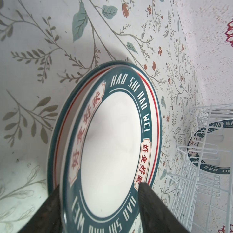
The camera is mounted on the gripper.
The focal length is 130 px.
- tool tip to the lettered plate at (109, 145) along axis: 6.1 cm
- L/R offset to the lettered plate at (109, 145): right: 0.9 cm
